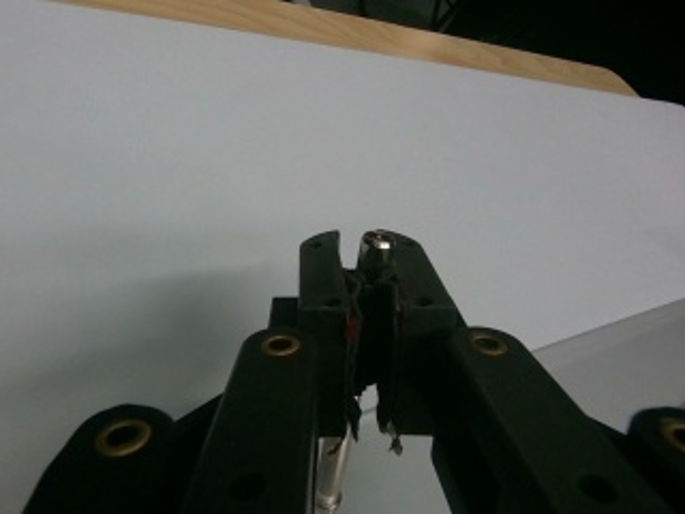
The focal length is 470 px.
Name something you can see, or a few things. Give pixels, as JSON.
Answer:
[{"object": "small metal post", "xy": [377, 249]}]

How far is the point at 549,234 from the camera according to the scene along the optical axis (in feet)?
0.793

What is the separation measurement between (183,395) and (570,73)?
1.603ft

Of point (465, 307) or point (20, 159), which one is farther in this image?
point (465, 307)

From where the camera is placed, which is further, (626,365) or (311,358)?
(626,365)

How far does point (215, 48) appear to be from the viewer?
203 mm

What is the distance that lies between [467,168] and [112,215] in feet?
0.573

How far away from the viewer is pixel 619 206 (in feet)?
0.984

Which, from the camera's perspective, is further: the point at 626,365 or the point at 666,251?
the point at 666,251

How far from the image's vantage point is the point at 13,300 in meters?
0.108

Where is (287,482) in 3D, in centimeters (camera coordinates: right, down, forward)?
(-0.6, 2.4, 4.9)

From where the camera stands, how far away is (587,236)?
10.17 inches

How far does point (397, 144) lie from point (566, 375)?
4.87 inches

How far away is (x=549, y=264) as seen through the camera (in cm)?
22.6

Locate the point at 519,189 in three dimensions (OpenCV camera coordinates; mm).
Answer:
(94, -36, 254)

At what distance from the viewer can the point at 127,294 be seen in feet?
0.402

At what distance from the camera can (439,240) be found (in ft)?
0.651

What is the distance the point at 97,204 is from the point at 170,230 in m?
0.022
